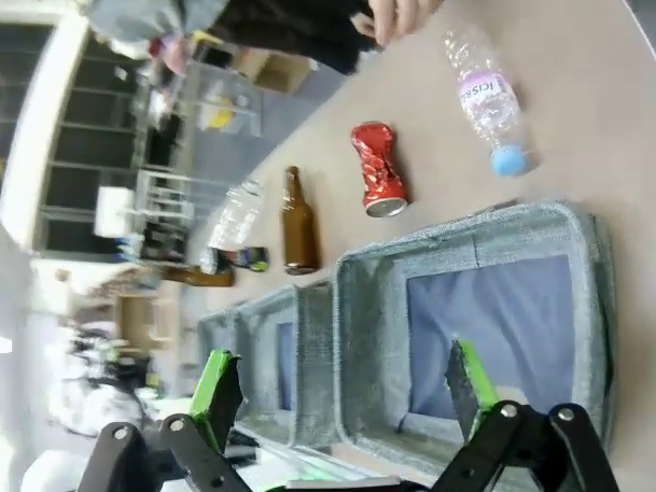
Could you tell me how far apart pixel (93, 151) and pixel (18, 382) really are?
3.11 metres

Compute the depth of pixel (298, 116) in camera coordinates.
2.95 metres

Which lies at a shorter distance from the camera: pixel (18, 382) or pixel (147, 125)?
Pixel (18, 382)

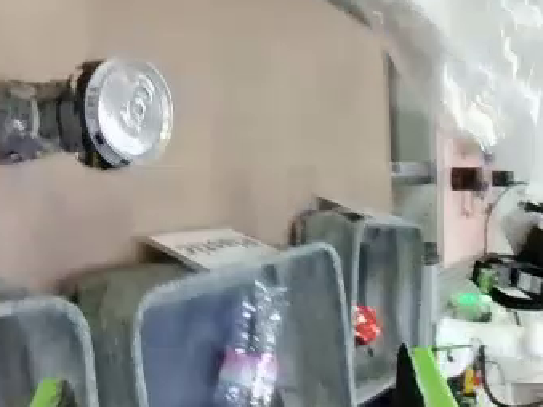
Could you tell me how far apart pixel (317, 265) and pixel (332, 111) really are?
0.29 metres

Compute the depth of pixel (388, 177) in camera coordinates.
1.00 metres

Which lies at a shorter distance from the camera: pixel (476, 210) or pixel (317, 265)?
Pixel (317, 265)

